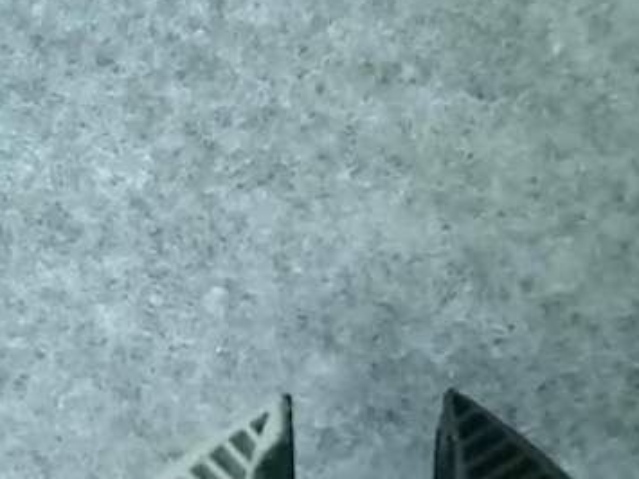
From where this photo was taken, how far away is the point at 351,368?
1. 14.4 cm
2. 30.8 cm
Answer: 1
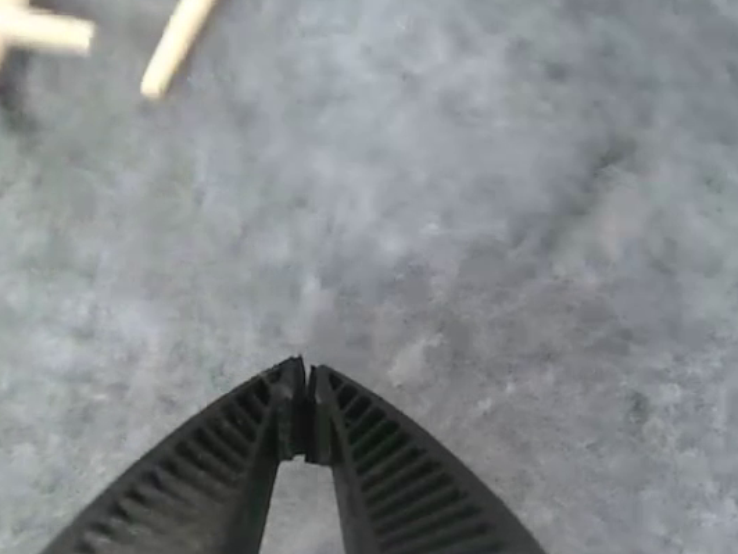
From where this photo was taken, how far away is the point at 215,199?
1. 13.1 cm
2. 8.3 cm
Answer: 1
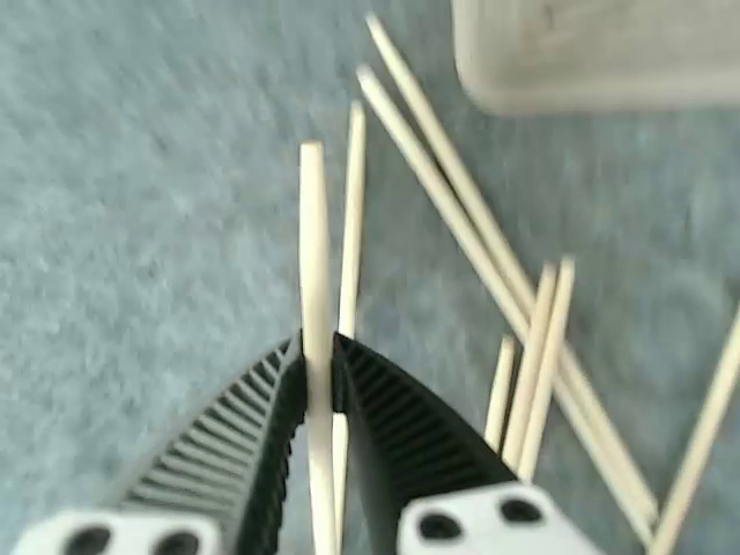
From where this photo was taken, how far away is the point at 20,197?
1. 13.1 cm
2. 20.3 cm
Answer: 2
